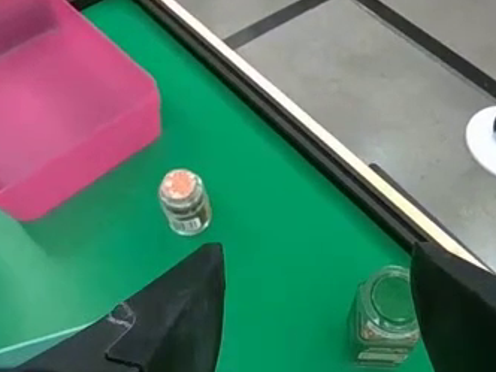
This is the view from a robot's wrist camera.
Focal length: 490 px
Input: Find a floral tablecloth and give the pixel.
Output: floral tablecloth not visible
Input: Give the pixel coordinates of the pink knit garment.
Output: not visible
